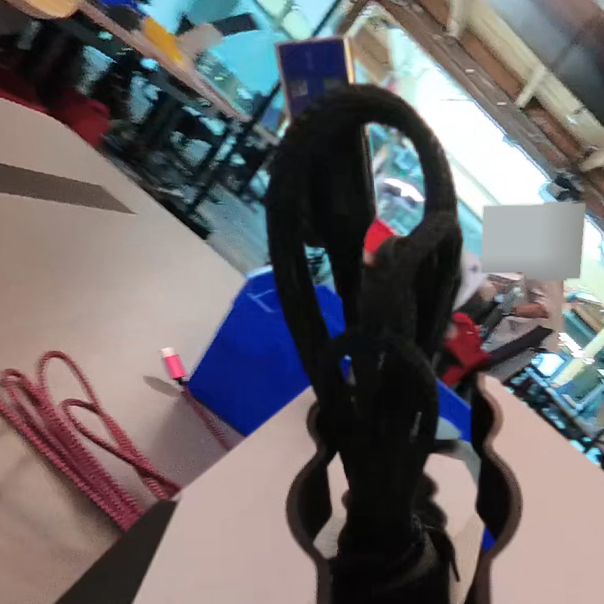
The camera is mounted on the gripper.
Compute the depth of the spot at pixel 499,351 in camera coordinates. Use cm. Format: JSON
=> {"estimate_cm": 233.6}
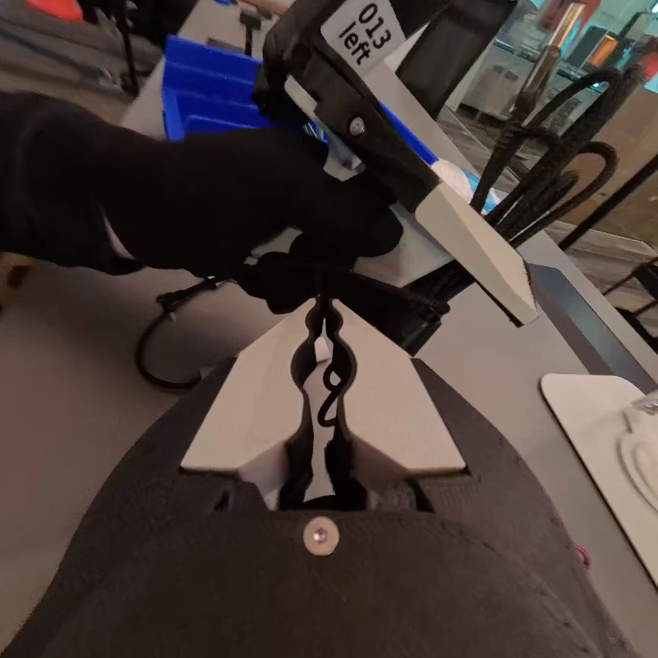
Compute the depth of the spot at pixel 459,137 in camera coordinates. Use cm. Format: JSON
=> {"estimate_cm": 362.4}
